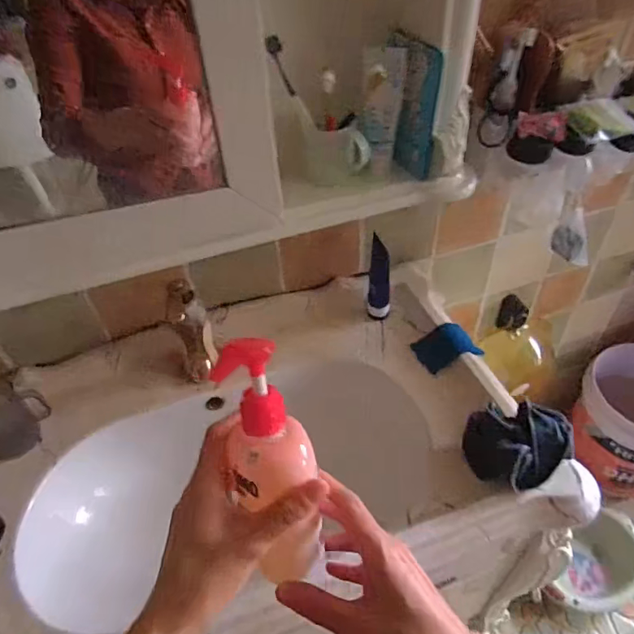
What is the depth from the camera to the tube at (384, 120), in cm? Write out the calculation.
Edge pixels: (385, 46), (379, 178)
Physical span across the view ≈ 16.5 cm
Span in the image = √((385 - 379)² + (178 - 46)²) = 132 px
Focal length ≈ 480 px
Distance = focal length · physical span / span in the image = 480 · 16.5 / 132 = 60.0 cm
